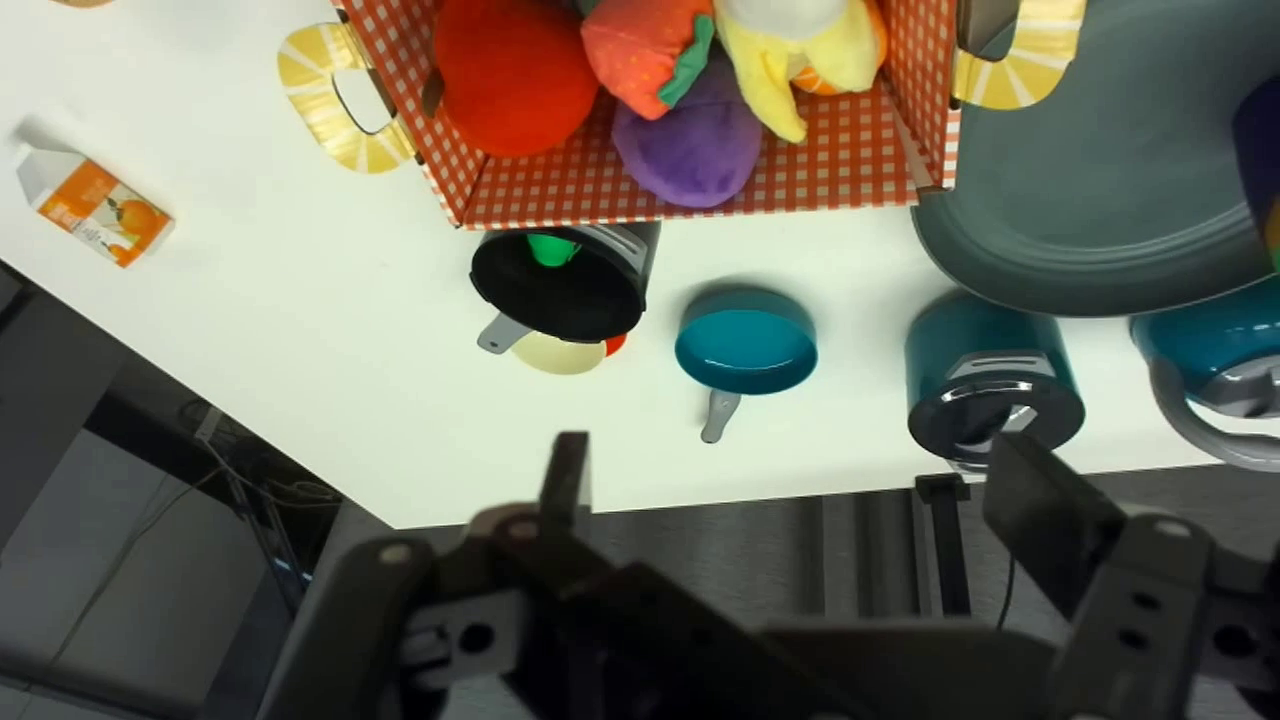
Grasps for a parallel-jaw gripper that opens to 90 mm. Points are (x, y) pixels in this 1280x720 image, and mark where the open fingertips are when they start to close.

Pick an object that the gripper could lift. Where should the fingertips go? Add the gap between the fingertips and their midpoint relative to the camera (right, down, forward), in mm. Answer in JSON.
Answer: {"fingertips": [[729, 317], [730, 274]], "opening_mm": 50, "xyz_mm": [68, -51, 574]}

